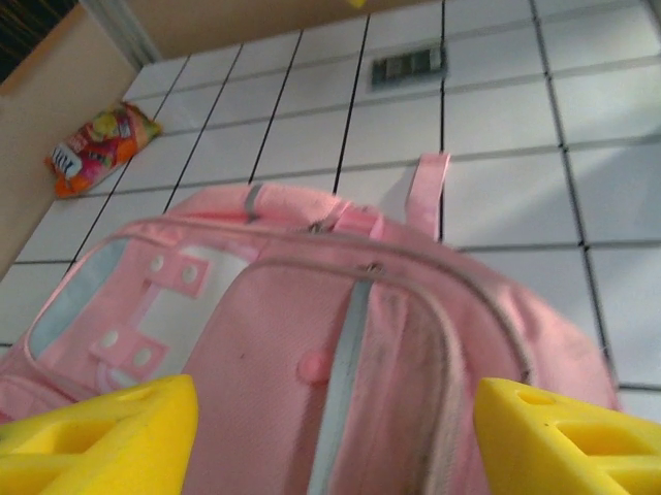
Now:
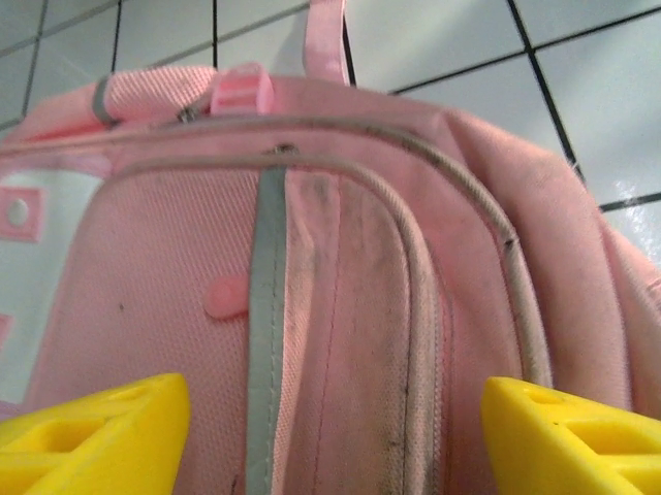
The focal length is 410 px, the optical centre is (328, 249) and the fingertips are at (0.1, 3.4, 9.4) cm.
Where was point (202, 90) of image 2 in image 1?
[328, 212]
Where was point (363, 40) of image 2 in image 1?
[454, 204]
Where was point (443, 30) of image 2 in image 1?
[518, 212]
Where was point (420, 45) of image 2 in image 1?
[498, 220]
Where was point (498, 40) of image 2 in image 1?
[559, 232]
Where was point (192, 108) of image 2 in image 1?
[321, 225]
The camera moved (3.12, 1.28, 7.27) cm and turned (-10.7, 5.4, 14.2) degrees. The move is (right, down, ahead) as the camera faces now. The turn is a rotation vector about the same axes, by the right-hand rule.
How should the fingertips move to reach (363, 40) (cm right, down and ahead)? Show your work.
In image 1: (454, 204)
Lens distortion: small
Without the rotation = (454, 204) rotated by (10.7, -5.4, -14.2) degrees = (393, 101)
Disparity in y = 101 − 40 = 61 px
Pixels from centre = 101 − 249 = -148 px
Depth = (focal length × move down − pixels from centre × move ahead) ÷ disparity = (410 × 1.28 − (-148) × 7.27) ÷ 61 = (524.8 − (-1075.96)) ÷ 61 = 1600.76 ÷ 61 = 26.2 cm
Right of the camera = (x − centre x) × depth ÷ focal length = (363 − 328) × 26.2 ÷ 410 = 2.2 cm
Down from the camera = (y − centre y) × depth ÷ focal length = (40 − 249) × 26.2 ÷ 410 = -13.4 cm
From the fingertips = (right, down, depth) − fingertips = (2.2, -13.4, 26.2) − (0.1, 3.4, 9.4) = (2.1, -16.8, 16.8) cm
Would the fingertips close on that exact spot? no
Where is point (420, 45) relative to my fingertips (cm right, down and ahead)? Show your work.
In image 1: (498, 220)
Lens distortion: small
Without the rotation = (498, 220) rotated by (10.7, -5.4, -14.2) degrees = (439, 107)
Disparity in y = 107 − 45 = 62 px
Pixels from centre = 107 − 249 = -142 px
Depth = (focal length × move down − pixels from centre × move ahead) ÷ disparity = (410 × 1.28 − (-142) × 7.27) ÷ 62 = (524.8 − (-1032.34)) ÷ 62 = 1557.14 ÷ 62 = 25.1 cm
Right of the camera ≈ 5.7 cm
Down from the camera ≈ -12.6 cm
From the fingertips = (right, down, depth) − fingertips = (5.7, -12.6, 25.1) − (0.1, 3.4, 9.4) = (5.6, -16.0, 15.7) cm
Would the fingertips close on that exact spot? no
